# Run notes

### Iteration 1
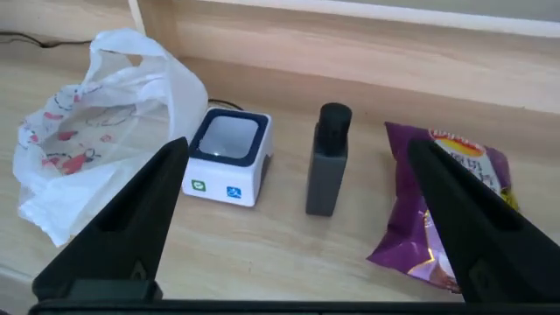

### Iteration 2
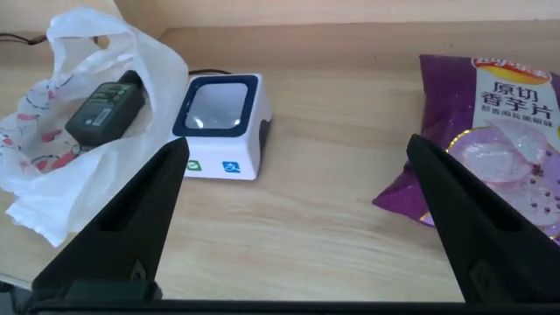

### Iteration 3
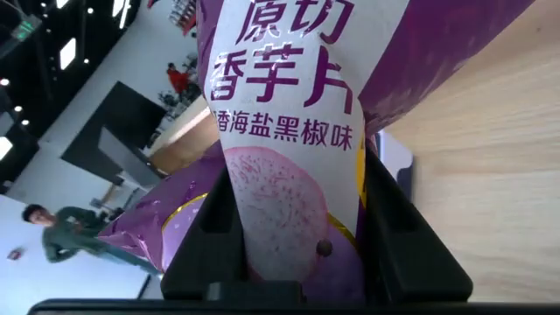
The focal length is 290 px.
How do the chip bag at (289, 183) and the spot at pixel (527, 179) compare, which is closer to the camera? chip bag at (289, 183)
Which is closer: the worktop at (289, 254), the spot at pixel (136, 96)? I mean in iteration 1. worktop at (289, 254)
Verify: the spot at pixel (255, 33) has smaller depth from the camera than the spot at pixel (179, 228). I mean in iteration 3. Yes.
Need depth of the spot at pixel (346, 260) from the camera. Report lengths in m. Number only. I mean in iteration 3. 0.080
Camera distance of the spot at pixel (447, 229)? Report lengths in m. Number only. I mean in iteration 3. 0.284
